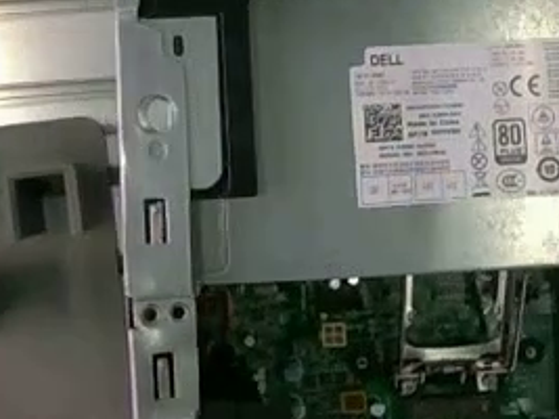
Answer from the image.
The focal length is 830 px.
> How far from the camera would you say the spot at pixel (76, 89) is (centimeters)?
It's about 36.8 centimeters away.
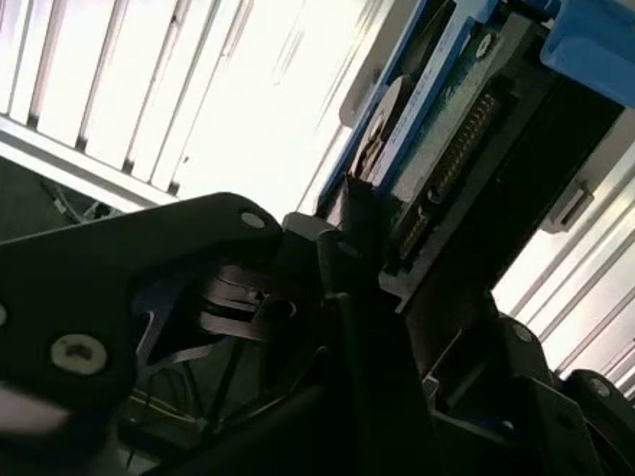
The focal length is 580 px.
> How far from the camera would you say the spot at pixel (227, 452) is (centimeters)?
It's about 6.9 centimeters away.
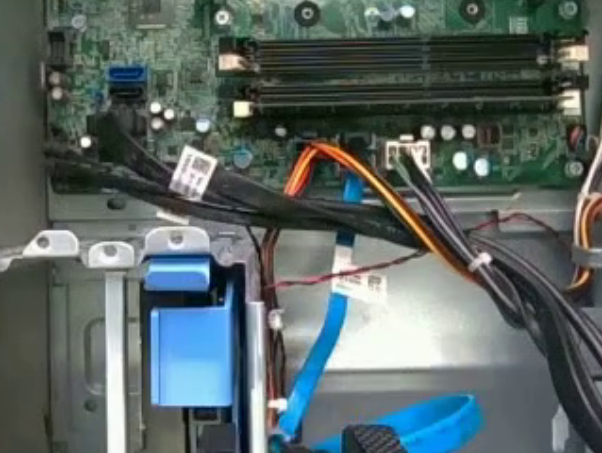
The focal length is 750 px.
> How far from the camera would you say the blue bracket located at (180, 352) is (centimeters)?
It's about 20.1 centimeters away.
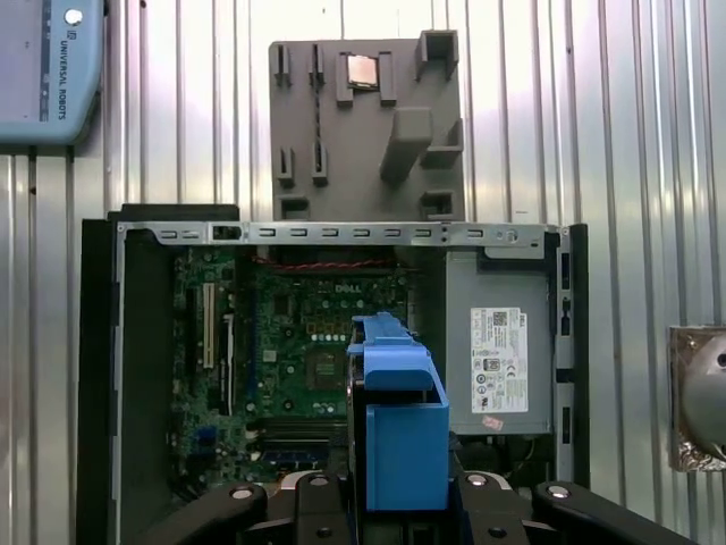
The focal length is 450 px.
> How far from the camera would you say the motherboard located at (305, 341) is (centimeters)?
It's about 46.9 centimeters away.
